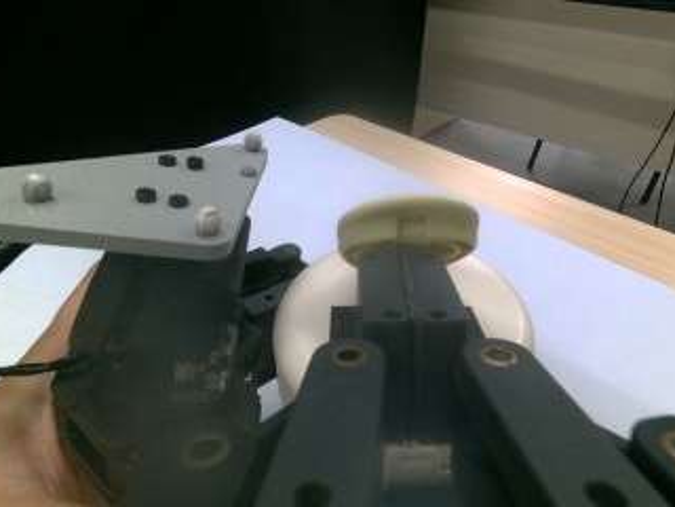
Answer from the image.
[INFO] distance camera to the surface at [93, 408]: 11.9 cm
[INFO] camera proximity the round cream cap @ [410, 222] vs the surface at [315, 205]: the round cream cap @ [410, 222]
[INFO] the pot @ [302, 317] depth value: 12.4 cm
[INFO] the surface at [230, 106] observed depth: 87.4 cm
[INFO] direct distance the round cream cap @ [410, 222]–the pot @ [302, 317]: 3.9 cm
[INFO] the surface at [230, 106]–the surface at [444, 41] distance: 88.4 cm
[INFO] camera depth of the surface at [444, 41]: 144.7 cm
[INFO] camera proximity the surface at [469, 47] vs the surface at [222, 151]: the surface at [222, 151]
